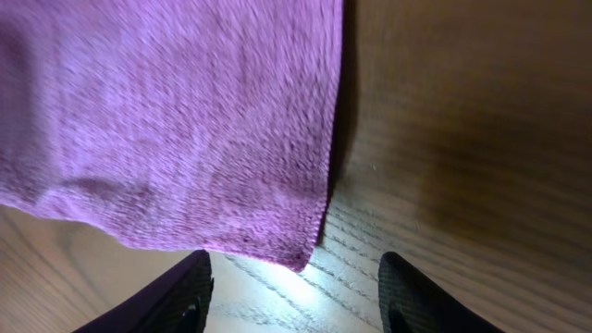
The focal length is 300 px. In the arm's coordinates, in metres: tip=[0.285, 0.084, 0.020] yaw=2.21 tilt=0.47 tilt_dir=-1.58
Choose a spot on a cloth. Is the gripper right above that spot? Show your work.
Cloth: pixel (167, 93)
Where the gripper would land: (323, 237)
Offset right in the image: about -0.076 m
Offset up in the image: about 0.060 m
Image right, in the arm's axes = (cos(yaw), sin(yaw)) = (cos(2.21), sin(2.21)) = (-0.597, 0.803)
Image up, in the arm's axes = (-sin(yaw), cos(yaw)) = (-0.803, -0.597)
Move = offset right * image right + offset up * image up = -0.076 * (-0.597, 0.803) + 0.060 * (-0.803, -0.597) = (-0.003, -0.097) m
Goal = tip + move = (0.285, 0.084) + (-0.003, -0.097) = (0.282, -0.013) m
Distance to move = sqrt((-0.003)^2 + (-0.097)^2) = 0.097 m
Lined up (within 0.02 m)? 0.097 >= 0.02, so no
